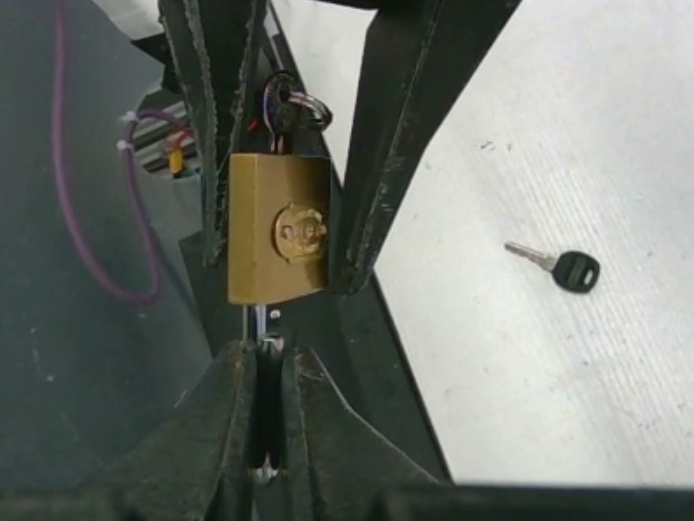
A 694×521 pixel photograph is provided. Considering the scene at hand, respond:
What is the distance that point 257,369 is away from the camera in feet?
0.43

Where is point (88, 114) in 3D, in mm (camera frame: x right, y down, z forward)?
(-226, -127, 645)

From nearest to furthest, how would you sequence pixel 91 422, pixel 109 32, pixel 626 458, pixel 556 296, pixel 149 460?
pixel 149 460, pixel 626 458, pixel 556 296, pixel 91 422, pixel 109 32

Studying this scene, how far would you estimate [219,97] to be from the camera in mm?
155

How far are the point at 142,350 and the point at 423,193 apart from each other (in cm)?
24.5

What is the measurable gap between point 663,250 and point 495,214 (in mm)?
110

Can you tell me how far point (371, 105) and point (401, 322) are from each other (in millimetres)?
371

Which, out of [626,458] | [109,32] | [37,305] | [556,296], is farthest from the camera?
[109,32]

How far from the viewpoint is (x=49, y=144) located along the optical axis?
2.122 feet

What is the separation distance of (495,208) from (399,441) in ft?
0.57

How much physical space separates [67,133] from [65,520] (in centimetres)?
66.3

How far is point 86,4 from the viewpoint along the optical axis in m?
0.68

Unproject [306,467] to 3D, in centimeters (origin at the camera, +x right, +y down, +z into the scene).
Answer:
(-0.5, 2.3, 8.4)

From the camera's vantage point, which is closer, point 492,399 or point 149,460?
point 149,460

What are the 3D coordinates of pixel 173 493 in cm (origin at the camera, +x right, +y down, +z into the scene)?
(-1.7, 2.3, 7.3)

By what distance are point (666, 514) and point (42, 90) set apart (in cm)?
71.2

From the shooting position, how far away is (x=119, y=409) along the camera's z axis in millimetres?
568

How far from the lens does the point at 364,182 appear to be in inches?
6.73

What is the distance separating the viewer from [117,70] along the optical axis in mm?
650

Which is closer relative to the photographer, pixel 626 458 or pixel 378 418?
pixel 626 458

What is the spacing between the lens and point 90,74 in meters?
0.66

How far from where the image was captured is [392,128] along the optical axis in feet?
0.54

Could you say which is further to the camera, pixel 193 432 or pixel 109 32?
pixel 109 32
